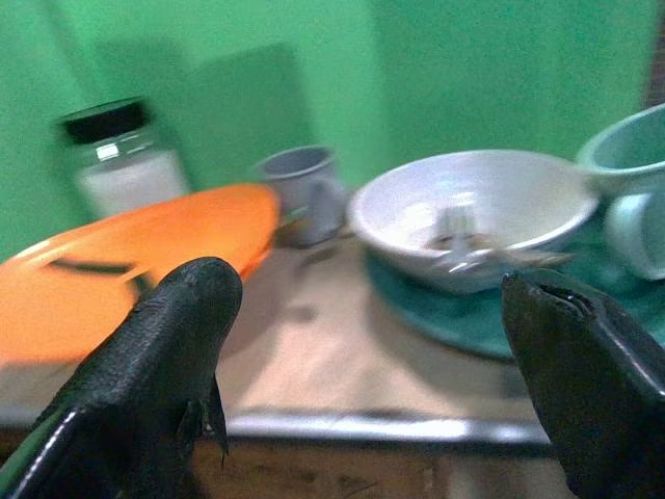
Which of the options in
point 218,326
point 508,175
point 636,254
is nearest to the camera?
point 218,326

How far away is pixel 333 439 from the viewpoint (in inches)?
8.91

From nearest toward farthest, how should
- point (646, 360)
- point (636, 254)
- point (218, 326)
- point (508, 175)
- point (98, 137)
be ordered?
point (646, 360), point (218, 326), point (636, 254), point (508, 175), point (98, 137)

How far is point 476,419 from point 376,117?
0.329 m

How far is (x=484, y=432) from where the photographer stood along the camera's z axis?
207mm

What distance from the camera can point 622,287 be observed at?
0.811 ft

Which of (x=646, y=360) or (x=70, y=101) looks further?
(x=70, y=101)

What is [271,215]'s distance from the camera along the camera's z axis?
322 mm

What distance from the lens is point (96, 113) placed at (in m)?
0.410

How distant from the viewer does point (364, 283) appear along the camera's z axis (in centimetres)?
32.9

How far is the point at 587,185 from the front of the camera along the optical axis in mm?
239

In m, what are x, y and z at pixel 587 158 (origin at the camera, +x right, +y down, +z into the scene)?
(0.149, -0.053, 0.249)

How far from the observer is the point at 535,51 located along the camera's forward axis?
0.393 metres

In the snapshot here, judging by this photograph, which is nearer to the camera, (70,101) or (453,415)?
(453,415)

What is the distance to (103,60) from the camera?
0.465 metres

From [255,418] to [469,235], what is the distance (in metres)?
0.198

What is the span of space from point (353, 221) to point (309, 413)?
4.94 inches

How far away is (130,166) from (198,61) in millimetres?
134

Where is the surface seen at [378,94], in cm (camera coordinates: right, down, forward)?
(4.4, -16.0, 43.8)

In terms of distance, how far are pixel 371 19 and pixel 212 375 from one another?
0.407m

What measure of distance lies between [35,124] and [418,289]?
1.393 feet

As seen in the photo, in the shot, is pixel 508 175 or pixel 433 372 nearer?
pixel 433 372

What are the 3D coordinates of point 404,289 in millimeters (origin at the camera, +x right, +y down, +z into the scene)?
(45, 27, 279)
